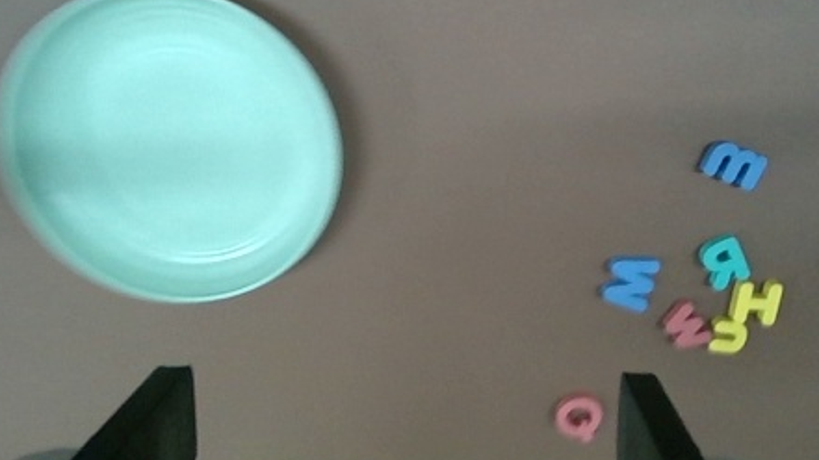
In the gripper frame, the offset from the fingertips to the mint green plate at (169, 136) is 6.5 inches left, 1.5 inches up and 11.3 inches forward.
